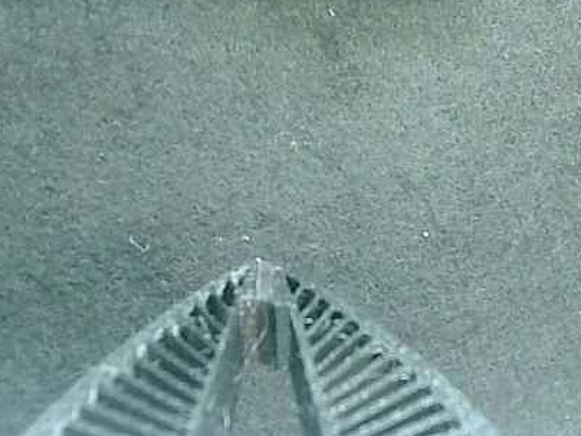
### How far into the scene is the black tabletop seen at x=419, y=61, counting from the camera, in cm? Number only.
17.8

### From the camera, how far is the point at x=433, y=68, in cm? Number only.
17.9

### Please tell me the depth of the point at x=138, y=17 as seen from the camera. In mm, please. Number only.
163

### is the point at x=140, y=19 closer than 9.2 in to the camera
Yep.

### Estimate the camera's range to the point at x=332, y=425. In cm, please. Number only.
9.1

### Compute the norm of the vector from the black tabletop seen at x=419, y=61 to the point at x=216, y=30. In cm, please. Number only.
5.6

